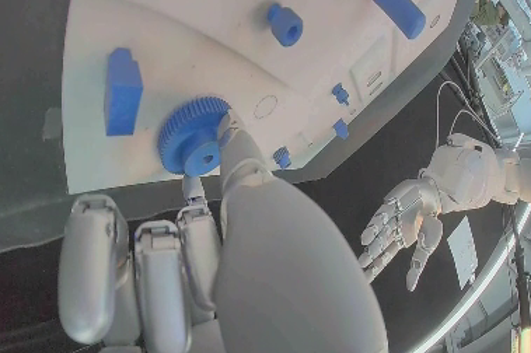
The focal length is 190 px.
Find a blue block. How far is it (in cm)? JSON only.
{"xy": [122, 88], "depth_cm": 5.6}
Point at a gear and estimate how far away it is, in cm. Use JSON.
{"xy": [195, 133], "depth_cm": 11.9}
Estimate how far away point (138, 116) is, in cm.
9.8
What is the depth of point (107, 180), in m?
0.12
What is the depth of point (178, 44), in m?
0.08
